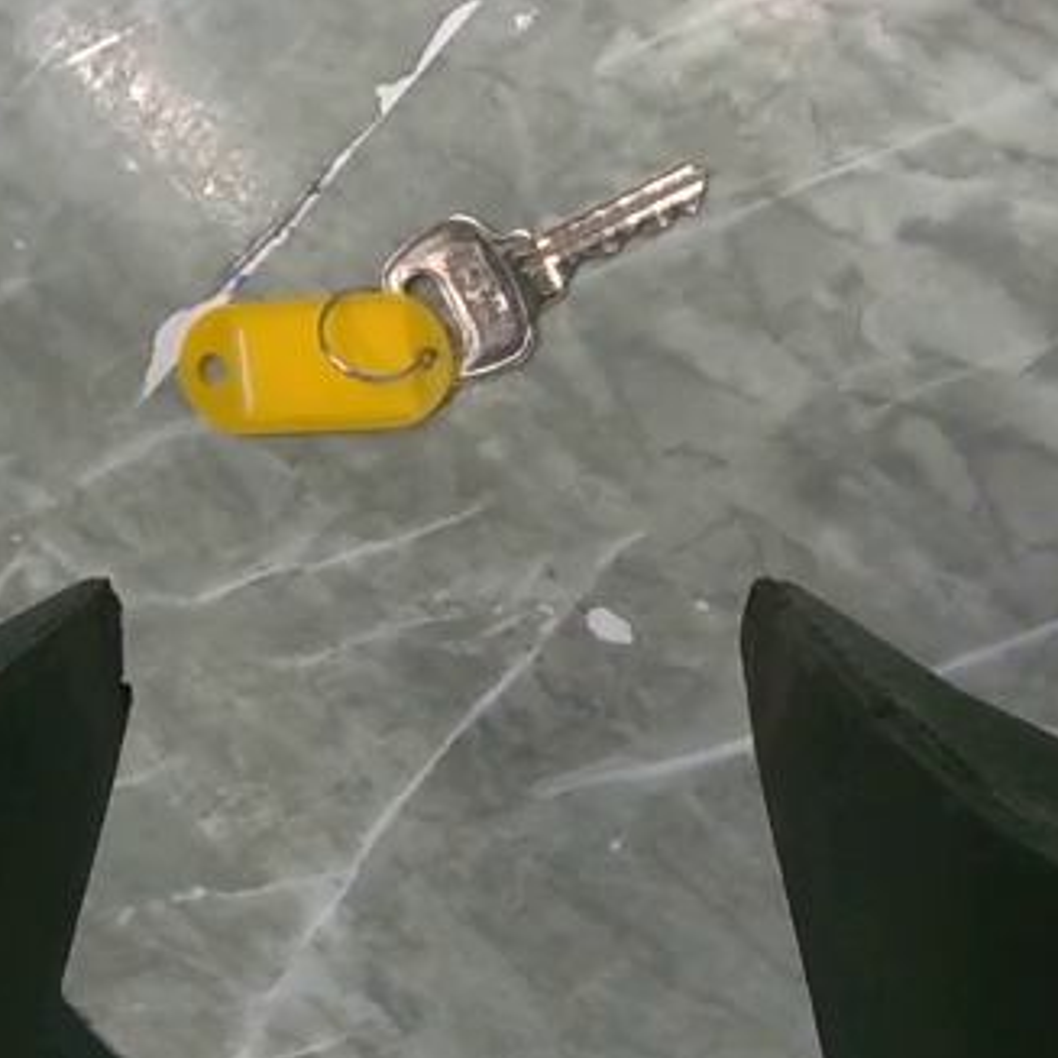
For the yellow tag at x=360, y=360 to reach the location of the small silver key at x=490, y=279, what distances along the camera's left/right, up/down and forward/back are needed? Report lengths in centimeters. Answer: 2.1 to the right / 1.3 up / 0.1 back
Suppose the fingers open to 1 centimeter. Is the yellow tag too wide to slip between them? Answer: yes
